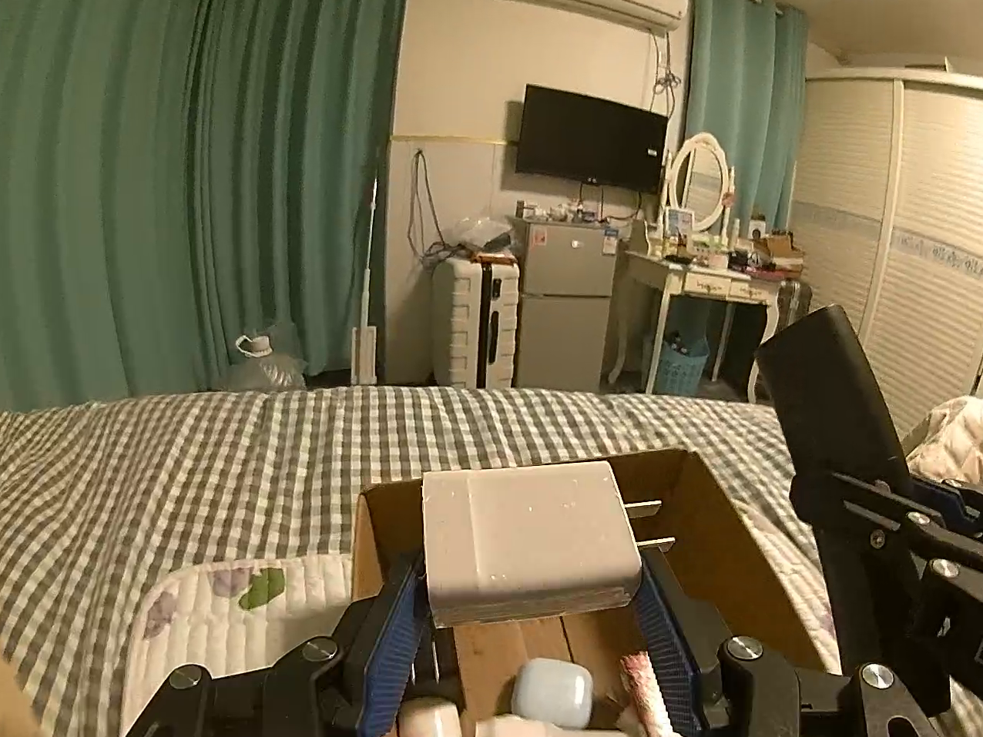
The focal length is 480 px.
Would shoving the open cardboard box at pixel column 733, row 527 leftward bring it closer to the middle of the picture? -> yes
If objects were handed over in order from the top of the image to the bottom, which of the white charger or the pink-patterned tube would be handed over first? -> the white charger
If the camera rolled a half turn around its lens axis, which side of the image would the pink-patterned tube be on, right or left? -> left
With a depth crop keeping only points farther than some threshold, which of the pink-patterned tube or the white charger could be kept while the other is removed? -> the pink-patterned tube
